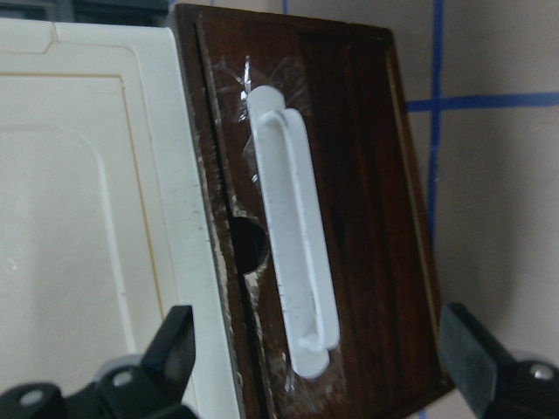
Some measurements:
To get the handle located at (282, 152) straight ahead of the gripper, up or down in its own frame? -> For pointing at the handle located at (282, 152), the required vertical shift in the gripper's frame is up.
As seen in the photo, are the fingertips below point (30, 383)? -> No.
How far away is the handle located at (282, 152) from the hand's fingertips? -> The handle located at (282, 152) lies roughly 14.1 cm from the fingertips.
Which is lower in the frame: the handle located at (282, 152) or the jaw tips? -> In the frame, the jaw tips appear lower than the handle located at (282, 152).
